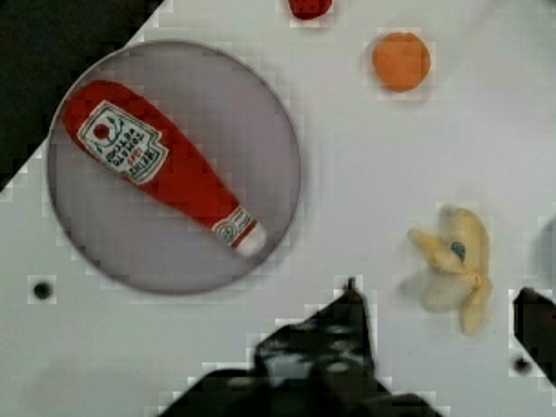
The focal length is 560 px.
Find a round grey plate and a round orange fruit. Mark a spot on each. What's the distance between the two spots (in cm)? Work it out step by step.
Round grey plate: at (93, 224), depth ≈ 57.5 cm
Round orange fruit: at (401, 61), depth ≈ 57.7 cm
Difference in the image plane ≈ 35.6 cm
Depth difference = 57.7 - 57.5 = 0.2 cm
Distance = √(difference in the image plane² + depth difference²) = √(35.6² + 0.2²) = 35.6 cm
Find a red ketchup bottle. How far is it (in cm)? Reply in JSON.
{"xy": [159, 166], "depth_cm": 52.6}
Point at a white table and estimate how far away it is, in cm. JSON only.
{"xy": [505, 153], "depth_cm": 58.3}
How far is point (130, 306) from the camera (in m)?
0.578
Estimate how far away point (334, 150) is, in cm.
57.9
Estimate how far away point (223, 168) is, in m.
0.573
